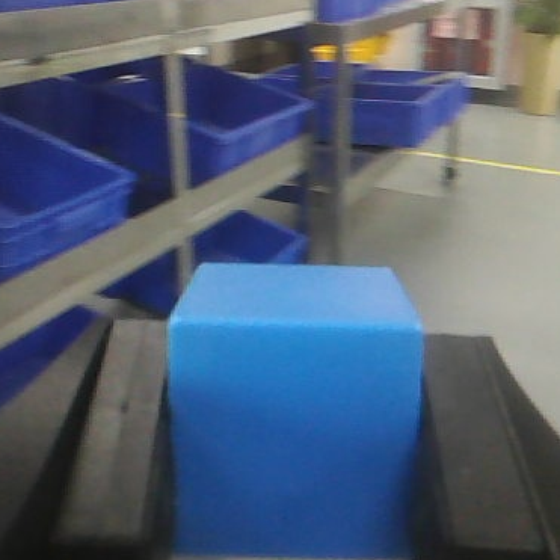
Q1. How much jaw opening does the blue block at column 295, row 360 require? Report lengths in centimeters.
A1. approx. 3.2 centimeters

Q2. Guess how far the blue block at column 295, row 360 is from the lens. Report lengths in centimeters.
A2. approx. 9.6 centimeters

